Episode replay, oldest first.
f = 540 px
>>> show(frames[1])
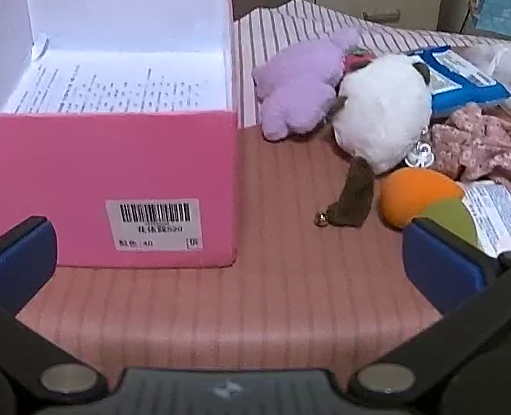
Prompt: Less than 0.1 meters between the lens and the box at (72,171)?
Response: no

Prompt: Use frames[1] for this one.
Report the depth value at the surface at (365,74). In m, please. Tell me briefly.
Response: Maybe 0.376 meters.

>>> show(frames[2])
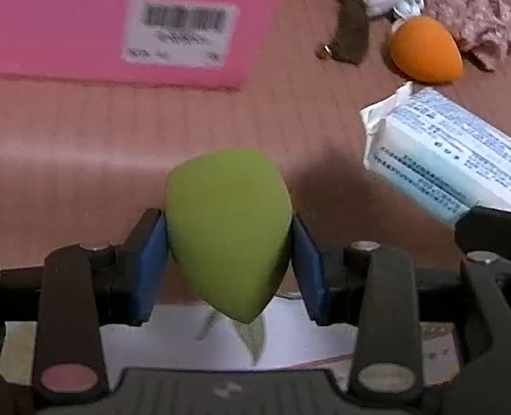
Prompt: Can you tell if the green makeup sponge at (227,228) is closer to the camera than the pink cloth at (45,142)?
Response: yes

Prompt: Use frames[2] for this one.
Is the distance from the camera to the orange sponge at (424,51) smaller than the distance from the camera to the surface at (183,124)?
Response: no

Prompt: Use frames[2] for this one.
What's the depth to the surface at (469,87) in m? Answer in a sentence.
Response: The surface at (469,87) sits about 0.356 meters away.

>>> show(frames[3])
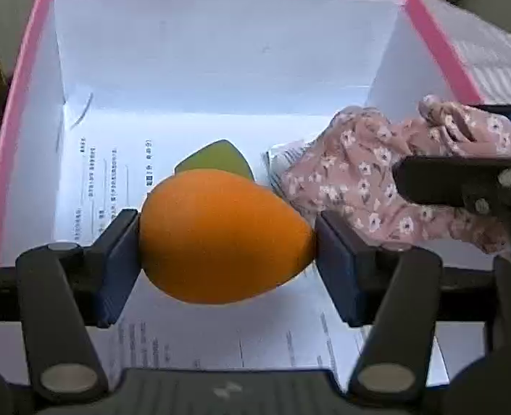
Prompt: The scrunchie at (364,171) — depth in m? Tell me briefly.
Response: 0.183 meters from the camera.

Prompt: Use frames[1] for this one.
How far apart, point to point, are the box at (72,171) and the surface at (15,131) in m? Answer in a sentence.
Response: I get 0.037 meters.

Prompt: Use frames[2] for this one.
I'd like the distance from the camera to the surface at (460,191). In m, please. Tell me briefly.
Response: About 0.182 meters from the camera.

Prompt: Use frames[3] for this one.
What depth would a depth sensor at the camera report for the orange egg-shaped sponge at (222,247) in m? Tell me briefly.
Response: Around 0.139 meters.

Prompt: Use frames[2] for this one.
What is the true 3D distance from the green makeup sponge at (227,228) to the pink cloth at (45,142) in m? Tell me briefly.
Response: About 0.134 meters, straight-line.

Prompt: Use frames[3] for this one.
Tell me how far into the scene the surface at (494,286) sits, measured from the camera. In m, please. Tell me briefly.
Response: About 0.091 meters.

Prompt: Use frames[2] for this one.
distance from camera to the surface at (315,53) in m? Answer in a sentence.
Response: I'd estimate 0.326 meters.

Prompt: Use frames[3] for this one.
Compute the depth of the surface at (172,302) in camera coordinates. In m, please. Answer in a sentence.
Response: Its depth is about 0.274 meters.

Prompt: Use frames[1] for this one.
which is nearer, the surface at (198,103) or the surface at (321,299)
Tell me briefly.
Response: Going with the surface at (321,299).

